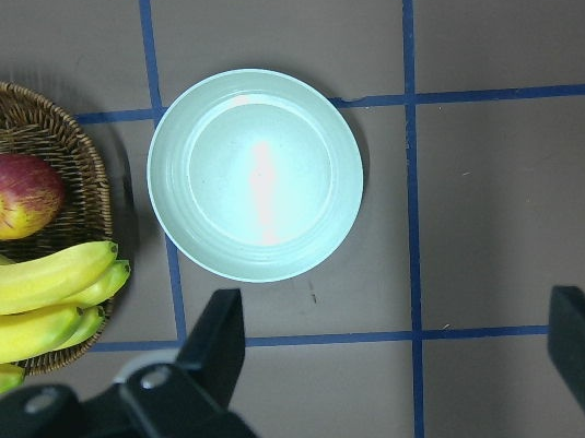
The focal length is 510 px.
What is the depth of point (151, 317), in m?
0.517
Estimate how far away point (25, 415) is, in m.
0.088
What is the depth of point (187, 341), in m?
0.115
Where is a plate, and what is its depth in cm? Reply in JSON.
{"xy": [254, 169], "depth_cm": 48.4}
